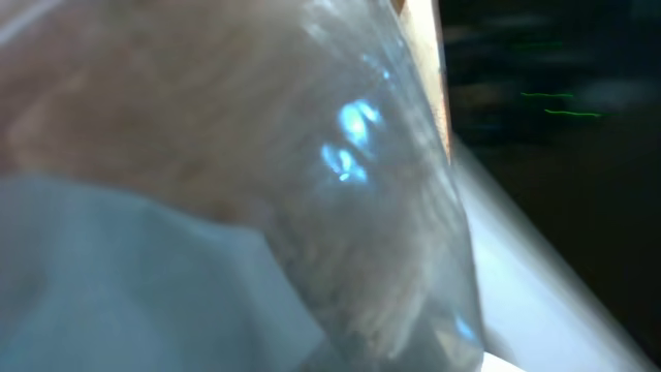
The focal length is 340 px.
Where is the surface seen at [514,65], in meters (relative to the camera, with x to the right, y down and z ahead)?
(0.311, -0.207, 0.571)

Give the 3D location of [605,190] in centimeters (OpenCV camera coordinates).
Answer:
(45.9, 0.7, 55.9)

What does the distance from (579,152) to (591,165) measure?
2.9 centimetres

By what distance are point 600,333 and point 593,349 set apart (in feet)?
0.202

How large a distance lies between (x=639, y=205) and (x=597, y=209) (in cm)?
6.2

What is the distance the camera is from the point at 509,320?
650mm

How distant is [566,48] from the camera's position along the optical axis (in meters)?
0.552

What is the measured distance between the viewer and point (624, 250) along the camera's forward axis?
57.1cm

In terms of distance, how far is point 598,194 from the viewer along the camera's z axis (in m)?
0.563

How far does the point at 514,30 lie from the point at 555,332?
570 mm

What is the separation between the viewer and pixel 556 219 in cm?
58.1

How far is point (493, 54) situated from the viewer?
57.4 centimetres

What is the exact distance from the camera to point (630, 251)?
22.39 inches

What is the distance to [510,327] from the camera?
660 millimetres

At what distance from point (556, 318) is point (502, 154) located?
0.328m

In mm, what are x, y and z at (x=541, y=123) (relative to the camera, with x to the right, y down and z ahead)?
(357, -108, 570)

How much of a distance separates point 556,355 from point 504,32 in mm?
652

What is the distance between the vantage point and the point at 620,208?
0.558m
